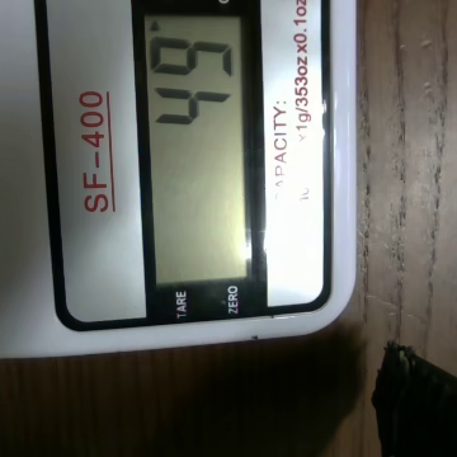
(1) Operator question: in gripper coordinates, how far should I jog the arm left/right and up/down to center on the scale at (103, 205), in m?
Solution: It's 0.016 m left and 0.040 m up.
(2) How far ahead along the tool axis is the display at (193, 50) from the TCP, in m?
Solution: 0.020 m more.
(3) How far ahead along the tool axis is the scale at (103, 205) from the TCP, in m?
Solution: 0.006 m more.
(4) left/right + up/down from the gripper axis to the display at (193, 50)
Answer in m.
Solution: It's 0.002 m right and 0.068 m up.
